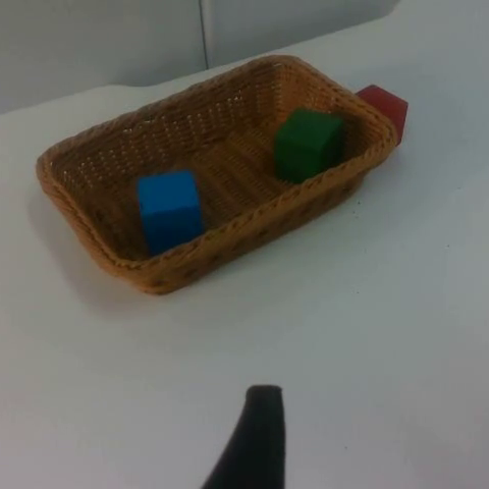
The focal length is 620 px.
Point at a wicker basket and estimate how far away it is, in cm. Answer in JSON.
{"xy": [213, 129], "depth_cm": 64.4}
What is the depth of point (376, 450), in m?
0.43
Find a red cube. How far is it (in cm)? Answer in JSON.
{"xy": [392, 106], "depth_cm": 61.6}
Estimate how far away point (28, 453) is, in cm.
43.7
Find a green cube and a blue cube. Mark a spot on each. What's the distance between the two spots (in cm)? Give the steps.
Green cube: pixel (309, 147), depth ~ 55.6 cm
Blue cube: pixel (168, 196), depth ~ 52.1 cm
Gap across the image ~ 13.0 cm
Depth gap = 55.6 - 52.1 = 3.5 cm
Distance = sqrt(gap across the image**2 + depth gap**2) = sqrt(13.0**2 + 3.5**2) = 13.5 cm
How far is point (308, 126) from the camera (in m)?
0.57
